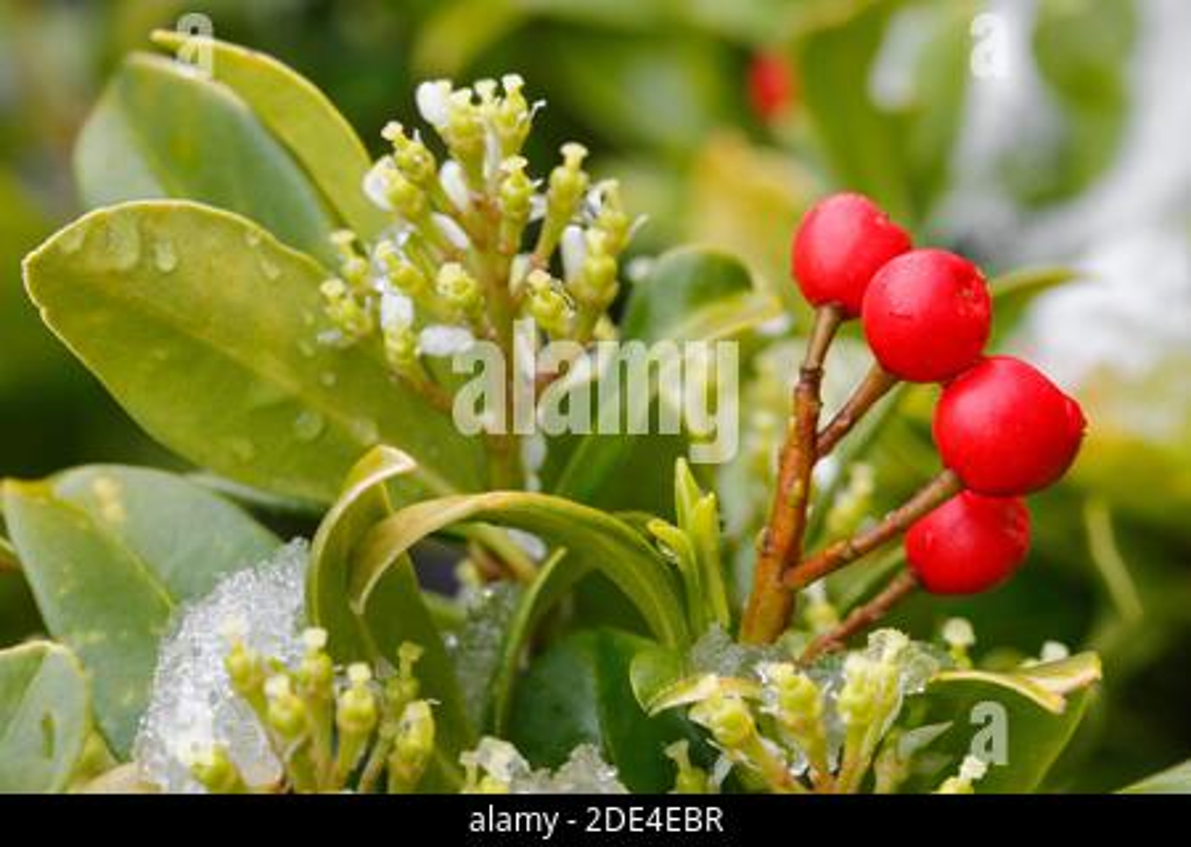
(1) Any idea how far the cluster of red berries at pixel x=975, y=390 is from the green flower bud cluster at pixel x=475, y=236? I need it in centimetres. Answer in JSON.
Solution: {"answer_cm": 3.6}
(2) The green leaf at pixel x=231, y=350 — depth? I need it in centimetres. Answer in JSON.
Solution: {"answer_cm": 20.7}
(3) Please tell me the depth of point x=718, y=281 as seen from the camera. I need it in centimetres. Answer in JSON.
Solution: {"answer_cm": 22.8}
(4) Tell me the distance from the viewpoint to point x=46, y=586. I need it in centimetres. Answer in JSON.
Solution: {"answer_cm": 20.2}
